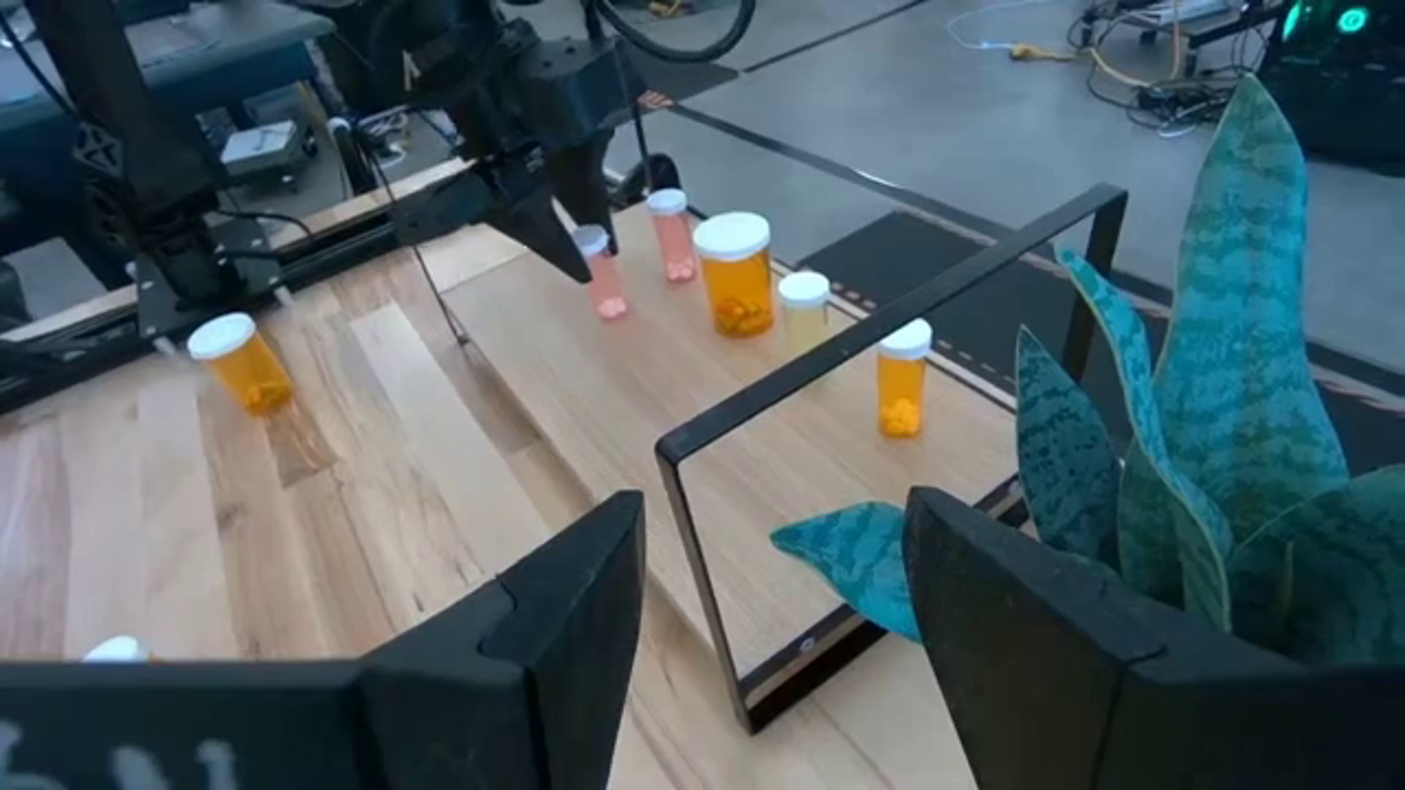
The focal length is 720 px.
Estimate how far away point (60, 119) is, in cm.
89.4
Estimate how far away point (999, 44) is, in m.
3.359
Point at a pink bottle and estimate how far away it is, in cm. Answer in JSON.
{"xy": [666, 200], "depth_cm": 48.1}
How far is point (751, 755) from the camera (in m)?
0.305
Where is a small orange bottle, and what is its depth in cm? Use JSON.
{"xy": [905, 393], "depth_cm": 35.5}
